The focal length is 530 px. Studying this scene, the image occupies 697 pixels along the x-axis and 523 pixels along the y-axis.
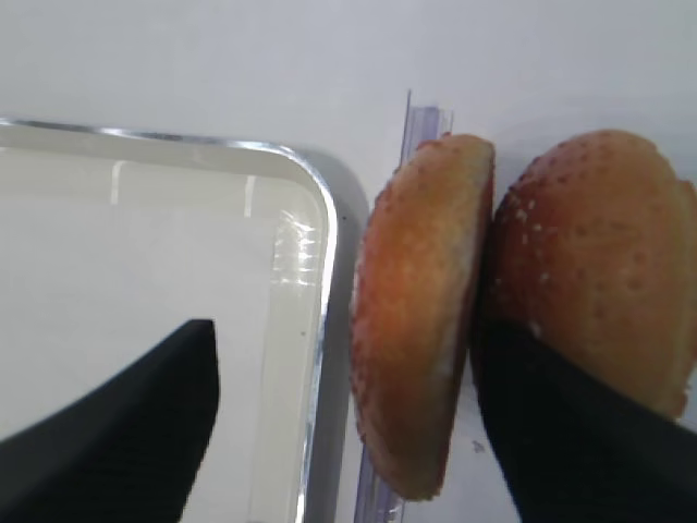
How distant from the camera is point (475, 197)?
10.8 cm

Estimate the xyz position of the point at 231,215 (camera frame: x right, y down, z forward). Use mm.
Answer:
(-49, -12, 218)

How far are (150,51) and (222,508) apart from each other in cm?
19.2

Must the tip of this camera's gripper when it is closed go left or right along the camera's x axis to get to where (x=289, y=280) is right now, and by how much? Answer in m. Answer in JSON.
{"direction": "left", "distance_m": 0.025}

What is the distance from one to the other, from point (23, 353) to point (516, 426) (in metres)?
0.223

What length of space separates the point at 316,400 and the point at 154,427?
113 mm

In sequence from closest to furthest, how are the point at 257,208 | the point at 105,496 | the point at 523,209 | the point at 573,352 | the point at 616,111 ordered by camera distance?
the point at 105,496 < the point at 573,352 < the point at 523,209 < the point at 616,111 < the point at 257,208

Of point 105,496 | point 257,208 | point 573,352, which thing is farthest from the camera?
point 257,208

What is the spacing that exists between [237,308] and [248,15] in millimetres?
119

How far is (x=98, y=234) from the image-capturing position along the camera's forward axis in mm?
229

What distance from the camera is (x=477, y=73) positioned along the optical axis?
7.88 inches

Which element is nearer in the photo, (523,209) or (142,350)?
(523,209)

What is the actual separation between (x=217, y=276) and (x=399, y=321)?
13.2 cm

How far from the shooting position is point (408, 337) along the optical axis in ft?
0.341

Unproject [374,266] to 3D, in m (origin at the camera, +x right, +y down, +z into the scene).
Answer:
(0.005, 0.005, 0.113)

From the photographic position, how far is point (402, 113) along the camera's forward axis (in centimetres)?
20.6

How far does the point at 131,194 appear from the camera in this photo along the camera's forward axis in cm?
22.6

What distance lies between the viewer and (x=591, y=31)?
0.627 feet

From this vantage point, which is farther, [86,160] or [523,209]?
[86,160]

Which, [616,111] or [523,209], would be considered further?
[616,111]

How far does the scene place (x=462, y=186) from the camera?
0.356ft

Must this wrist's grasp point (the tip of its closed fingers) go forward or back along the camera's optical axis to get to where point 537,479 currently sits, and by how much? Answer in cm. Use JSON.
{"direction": "back", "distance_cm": 3.0}

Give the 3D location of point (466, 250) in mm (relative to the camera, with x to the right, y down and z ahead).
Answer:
(22, 1, 103)

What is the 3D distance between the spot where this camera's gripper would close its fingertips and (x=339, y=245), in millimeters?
88

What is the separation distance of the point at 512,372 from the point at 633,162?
53 millimetres

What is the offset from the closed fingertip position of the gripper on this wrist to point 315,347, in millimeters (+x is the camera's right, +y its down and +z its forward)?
(-13, 13, 73)

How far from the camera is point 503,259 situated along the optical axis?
12.9 centimetres
